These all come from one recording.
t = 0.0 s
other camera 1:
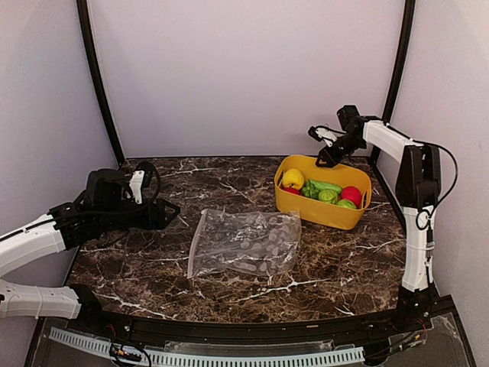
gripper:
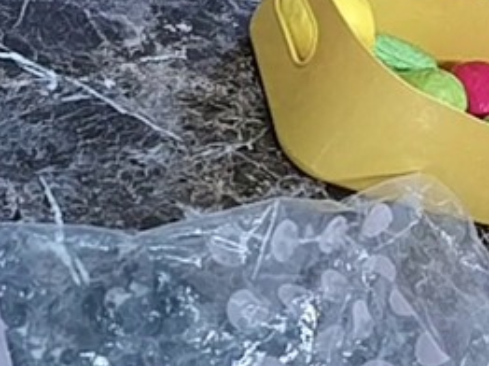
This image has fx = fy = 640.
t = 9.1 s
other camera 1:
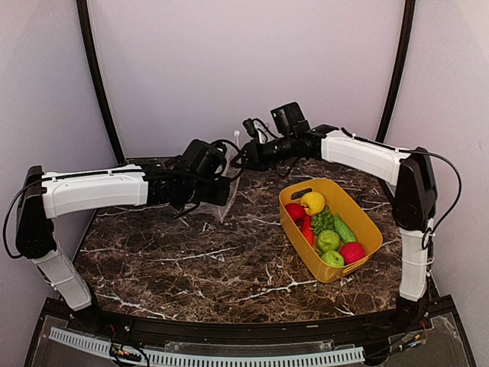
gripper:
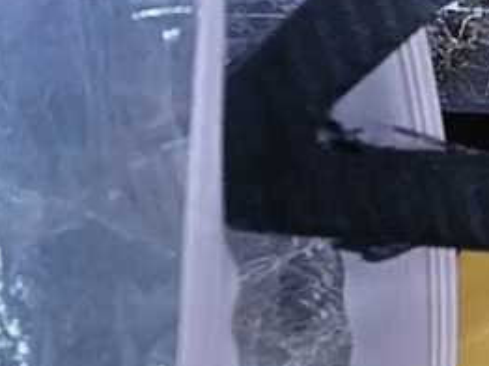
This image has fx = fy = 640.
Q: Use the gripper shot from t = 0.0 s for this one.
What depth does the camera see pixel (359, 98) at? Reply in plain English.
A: The range from the camera to pixel (359, 98) is 39.7 centimeters.
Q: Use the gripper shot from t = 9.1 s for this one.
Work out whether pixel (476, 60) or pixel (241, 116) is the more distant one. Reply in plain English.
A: Comparing how far pixel (476, 60) and pixel (241, 116) are from the camera, the farther is pixel (476, 60).
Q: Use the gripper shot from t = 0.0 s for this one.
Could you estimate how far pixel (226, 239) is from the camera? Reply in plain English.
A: The photo places pixel (226, 239) at a depth of 39.4 centimeters.
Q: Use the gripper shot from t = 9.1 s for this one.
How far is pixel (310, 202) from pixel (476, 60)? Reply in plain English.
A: In the real scene, pixel (310, 202) and pixel (476, 60) are separated by 42.6 centimeters, point to point.
